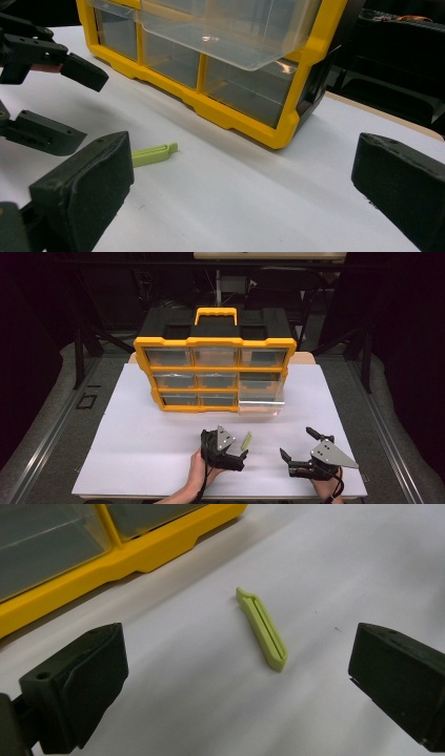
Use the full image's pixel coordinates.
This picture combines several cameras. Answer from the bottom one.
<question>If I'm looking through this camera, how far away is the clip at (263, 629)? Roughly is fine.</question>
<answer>6 inches</answer>
